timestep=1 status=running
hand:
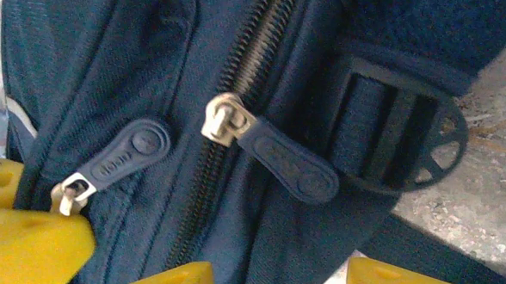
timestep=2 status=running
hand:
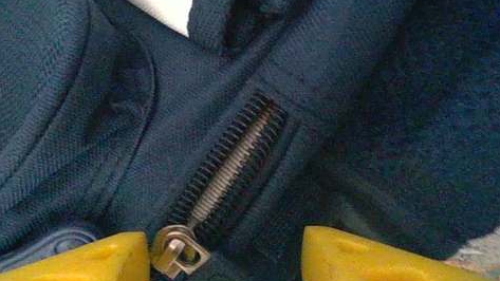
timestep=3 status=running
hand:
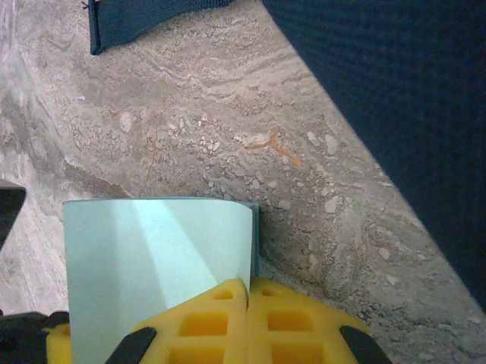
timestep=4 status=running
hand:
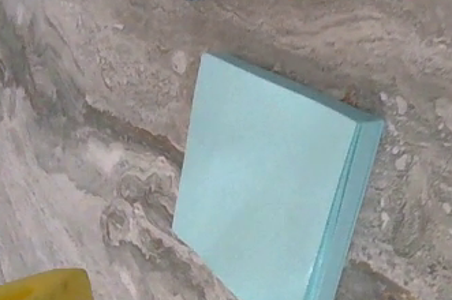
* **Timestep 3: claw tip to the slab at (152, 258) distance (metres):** 0.045
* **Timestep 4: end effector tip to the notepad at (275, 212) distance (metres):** 0.081
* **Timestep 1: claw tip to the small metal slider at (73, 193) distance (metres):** 0.072
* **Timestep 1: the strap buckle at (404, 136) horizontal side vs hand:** right
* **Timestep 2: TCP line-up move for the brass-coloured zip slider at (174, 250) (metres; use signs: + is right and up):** -0.012, -0.002
